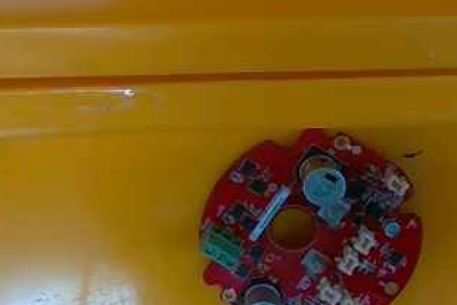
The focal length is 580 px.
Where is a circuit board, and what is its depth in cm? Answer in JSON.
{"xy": [356, 251], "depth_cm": 24.2}
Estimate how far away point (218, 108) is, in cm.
16.6
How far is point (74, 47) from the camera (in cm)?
16.0
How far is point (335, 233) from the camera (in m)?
0.243
